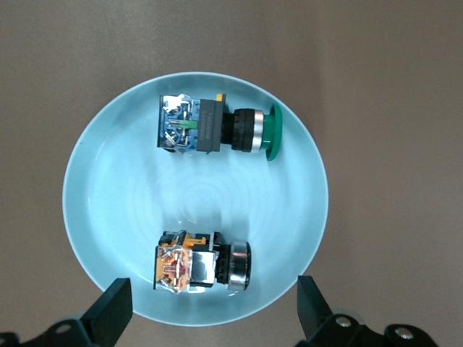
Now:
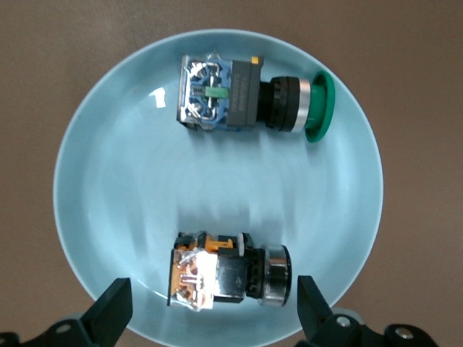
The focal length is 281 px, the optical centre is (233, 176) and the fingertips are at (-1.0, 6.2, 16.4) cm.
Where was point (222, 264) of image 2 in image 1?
[195, 257]
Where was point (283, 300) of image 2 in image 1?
[244, 285]
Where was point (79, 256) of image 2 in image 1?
[84, 251]
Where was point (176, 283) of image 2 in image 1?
[160, 272]
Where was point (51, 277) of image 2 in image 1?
[62, 267]
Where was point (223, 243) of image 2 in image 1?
[198, 241]
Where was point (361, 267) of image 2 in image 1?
[311, 259]
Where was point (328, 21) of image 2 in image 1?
[284, 58]
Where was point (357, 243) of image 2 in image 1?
[309, 239]
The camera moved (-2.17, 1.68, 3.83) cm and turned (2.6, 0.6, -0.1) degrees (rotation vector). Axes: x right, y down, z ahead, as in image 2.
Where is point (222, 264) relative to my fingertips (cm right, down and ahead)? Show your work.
In image 1: (195, 257)
Lens distortion: small
With the camera's turn undone = (195, 257) rotated by (-2.6, -0.6, 0.1) degrees = (191, 271)
Disparity in x = 191 - 222 = -31 px
Pixels from centre = 191 - 233 = -42 px
Depth = (focal length * move right - pixels from centre * move ahead) / disparity = (281 * (-2.17) - (-42) * 3.83) / (-31) = (-609.77 - (-160.86)) / (-31) = -448.91 / (-31) = 14.5 cm
Right of the camera = (x - centre x) * depth / focal length = (222 - 233) * 14.5 / 281 = -0.6 cm
Down from the camera = (y - centre y) * depth / focal length = (264 - 176) * 14.5 / 281 = 4.5 cm
Offset = (right, down, depth) - fingertips = (-0.6, 4.5, 14.5) - (-1.0, 6.2, 16.4) = (0.4, -1.7, -1.9) cm
Between the fingers? no
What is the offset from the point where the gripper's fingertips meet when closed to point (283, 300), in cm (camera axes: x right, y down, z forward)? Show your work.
In image 1: (244, 285)
Lens distortion: small
With the camera's turn undone = (244, 285) rotated by (-2.6, -0.6, 0.1) degrees = (241, 300)
Disparity in x = 241 - 283 = -42 px
Pixels from centre = 241 - 233 = 8 px
Depth = (focal length * move right - pixels from centre * move ahead) / disparity = (281 * (-2.17) - 8 * 3.83) / (-42) = (-609.77 - 30.64) / (-42) = -640.41 / (-42) = 15.2 cm
Right of the camera = (x - centre x) * depth / focal length = (283 - 233) * 15.2 / 281 = 2.7 cm
Down from the camera = (y - centre y) * depth / focal length = (300 - 176) * 15.2 / 281 = 6.7 cm
Offset = (right, down, depth) - fingertips = (2.7, 6.7, 15.2) - (-1.0, 6.2, 16.4) = (3.7, 0.5, -1.2) cm
Between the fingers? maybe
